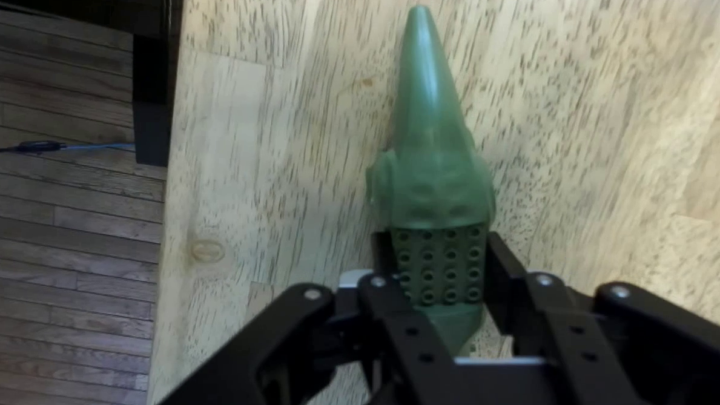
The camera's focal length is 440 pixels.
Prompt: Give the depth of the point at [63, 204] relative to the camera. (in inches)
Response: Estimated at 43.7 inches.

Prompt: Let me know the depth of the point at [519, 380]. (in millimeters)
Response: 91 millimeters, roughly.

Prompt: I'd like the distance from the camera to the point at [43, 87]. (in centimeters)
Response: About 102.2 centimeters from the camera.

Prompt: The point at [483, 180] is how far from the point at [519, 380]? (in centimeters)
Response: They're about 7.5 centimeters apart.

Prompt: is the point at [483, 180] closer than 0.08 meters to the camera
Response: nope

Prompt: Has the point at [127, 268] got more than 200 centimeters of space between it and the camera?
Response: nope

